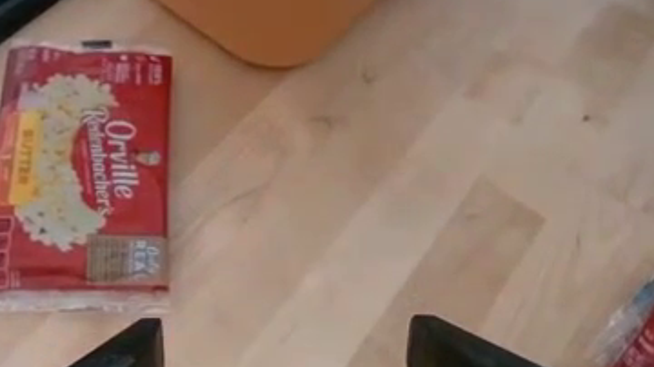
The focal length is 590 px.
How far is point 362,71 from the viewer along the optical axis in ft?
1.373

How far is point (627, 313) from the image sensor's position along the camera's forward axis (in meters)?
0.365

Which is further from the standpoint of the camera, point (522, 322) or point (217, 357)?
point (522, 322)

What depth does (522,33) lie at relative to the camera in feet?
1.537

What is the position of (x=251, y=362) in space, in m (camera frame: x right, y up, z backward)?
(-0.040, -0.094, -0.301)

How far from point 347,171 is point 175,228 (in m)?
0.113

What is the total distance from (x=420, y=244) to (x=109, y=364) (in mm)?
296

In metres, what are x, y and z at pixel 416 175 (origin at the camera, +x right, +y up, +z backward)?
(0.055, 0.004, -0.384)

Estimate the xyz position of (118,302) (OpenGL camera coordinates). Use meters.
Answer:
(-0.110, -0.062, -0.295)

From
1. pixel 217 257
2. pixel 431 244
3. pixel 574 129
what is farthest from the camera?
pixel 574 129

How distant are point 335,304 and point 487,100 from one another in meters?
0.188

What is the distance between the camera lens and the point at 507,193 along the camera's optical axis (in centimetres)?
39.1

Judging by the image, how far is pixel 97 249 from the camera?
0.300 metres

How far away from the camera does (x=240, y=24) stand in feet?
1.207

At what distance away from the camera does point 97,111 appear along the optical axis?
340 mm

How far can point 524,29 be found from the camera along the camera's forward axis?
18.55 inches

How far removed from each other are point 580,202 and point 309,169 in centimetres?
17.4

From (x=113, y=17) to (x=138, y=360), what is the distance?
0.368 metres

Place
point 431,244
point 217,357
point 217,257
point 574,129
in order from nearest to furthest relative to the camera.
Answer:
point 217,357, point 217,257, point 431,244, point 574,129

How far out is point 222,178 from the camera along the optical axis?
1.159 feet

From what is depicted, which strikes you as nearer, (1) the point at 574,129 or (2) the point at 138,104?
(2) the point at 138,104

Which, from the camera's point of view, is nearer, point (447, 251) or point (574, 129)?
point (447, 251)

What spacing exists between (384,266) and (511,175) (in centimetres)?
11.2
